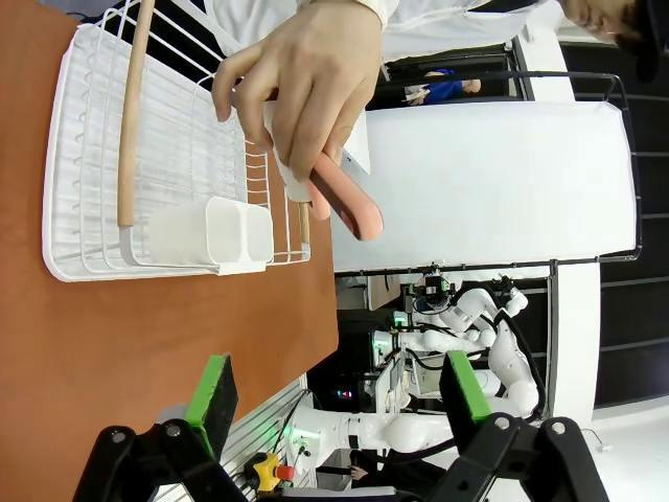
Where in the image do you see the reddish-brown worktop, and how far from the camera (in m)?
[127, 356], 0.417 m

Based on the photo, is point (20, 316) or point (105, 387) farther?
point (105, 387)

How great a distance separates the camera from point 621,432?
303.2cm

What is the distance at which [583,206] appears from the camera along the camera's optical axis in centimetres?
153.6

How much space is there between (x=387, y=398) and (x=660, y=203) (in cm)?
380.5

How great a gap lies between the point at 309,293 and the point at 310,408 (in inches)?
14.37

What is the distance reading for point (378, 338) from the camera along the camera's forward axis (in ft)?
6.908

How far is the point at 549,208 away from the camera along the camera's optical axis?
5.195 feet

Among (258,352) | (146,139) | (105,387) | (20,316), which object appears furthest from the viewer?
(258,352)

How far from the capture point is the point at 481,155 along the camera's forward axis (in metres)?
1.664

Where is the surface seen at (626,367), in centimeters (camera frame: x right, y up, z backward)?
(351.0, -131.9, -342.9)

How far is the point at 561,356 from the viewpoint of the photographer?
3.810 meters

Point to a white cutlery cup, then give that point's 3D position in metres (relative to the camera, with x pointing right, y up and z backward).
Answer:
(208, 234), at (-0.133, 0.024, -0.390)

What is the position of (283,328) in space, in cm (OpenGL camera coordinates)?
(-11.4, -16.6, -86.3)

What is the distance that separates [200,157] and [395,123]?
1.380 metres

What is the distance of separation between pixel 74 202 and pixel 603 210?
1986mm

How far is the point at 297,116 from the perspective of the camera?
0.817ft

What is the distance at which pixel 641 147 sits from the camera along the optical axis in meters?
3.145

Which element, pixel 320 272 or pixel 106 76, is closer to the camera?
pixel 106 76

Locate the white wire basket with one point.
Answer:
(189,127)
